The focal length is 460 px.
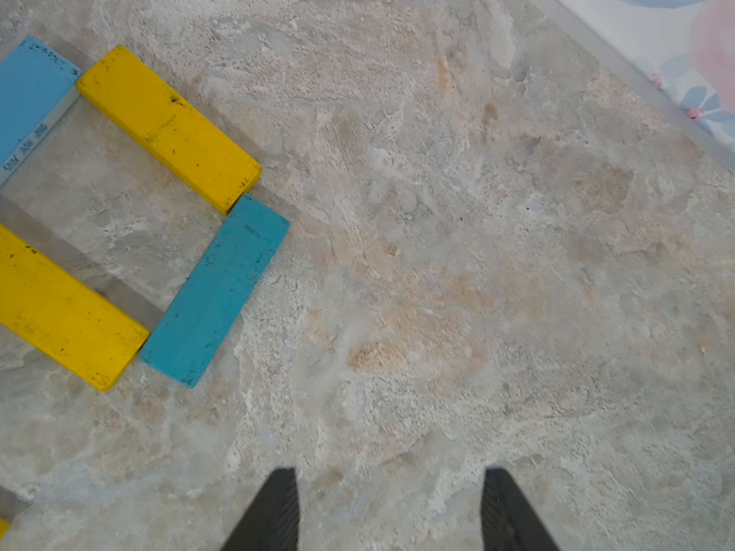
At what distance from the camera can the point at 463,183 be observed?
302 millimetres

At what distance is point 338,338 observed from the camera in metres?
0.267

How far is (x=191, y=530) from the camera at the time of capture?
0.775 ft

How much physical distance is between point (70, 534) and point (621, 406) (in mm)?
326

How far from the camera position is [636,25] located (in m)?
0.357

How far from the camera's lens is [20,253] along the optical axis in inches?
8.39

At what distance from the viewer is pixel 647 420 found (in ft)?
1.072

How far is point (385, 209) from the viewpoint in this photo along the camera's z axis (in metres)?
0.283

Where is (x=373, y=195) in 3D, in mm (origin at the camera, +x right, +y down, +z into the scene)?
(4, -47, 282)

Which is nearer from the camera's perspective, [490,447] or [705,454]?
[490,447]

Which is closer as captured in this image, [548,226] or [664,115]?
[548,226]

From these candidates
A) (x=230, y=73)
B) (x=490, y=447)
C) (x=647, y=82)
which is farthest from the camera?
(x=647, y=82)

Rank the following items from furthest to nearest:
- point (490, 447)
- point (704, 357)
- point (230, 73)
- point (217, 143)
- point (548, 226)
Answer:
point (704, 357), point (548, 226), point (490, 447), point (230, 73), point (217, 143)

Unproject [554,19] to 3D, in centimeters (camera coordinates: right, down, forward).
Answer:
(15.1, -19.3, 34.6)

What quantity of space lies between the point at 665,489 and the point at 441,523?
176 millimetres

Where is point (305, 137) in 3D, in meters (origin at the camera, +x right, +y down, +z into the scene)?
(-0.037, -0.078, 0.272)

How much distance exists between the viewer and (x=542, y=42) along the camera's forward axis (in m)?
0.337

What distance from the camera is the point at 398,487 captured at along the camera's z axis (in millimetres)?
268

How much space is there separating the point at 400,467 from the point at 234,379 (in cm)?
10.4

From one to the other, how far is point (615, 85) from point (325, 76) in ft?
0.801

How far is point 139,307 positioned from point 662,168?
1.284 ft

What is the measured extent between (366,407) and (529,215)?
16.4cm
